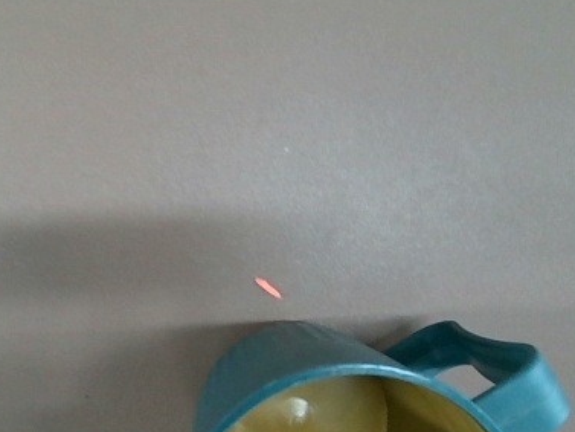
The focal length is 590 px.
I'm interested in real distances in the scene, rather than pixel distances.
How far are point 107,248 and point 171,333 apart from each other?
40mm

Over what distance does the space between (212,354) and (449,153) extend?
0.116 metres

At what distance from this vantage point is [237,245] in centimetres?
22.0

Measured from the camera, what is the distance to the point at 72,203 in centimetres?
21.4

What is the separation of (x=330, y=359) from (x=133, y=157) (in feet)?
0.371

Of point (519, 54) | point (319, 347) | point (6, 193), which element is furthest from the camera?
point (519, 54)

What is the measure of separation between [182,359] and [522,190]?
14.3 centimetres

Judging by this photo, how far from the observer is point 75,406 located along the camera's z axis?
212mm

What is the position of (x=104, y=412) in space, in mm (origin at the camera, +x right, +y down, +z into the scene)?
(-70, 75, 213)

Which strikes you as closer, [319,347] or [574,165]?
[319,347]

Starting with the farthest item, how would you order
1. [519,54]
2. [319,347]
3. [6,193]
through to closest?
1. [519,54]
2. [6,193]
3. [319,347]

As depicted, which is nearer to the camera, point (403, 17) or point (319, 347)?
point (319, 347)

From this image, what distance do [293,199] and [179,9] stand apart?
8.0cm

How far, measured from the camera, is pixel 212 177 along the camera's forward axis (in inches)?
8.65

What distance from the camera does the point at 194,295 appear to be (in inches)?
8.58

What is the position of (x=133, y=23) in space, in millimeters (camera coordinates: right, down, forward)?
(-56, -70, 218)

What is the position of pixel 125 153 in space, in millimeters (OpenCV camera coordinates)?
(-60, -23, 217)

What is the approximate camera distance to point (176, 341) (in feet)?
0.712

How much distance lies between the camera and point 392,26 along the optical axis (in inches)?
9.01

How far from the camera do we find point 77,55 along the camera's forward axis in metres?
0.215

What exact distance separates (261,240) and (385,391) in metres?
0.071

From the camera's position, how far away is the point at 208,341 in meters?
0.218

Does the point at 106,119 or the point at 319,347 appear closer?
the point at 319,347
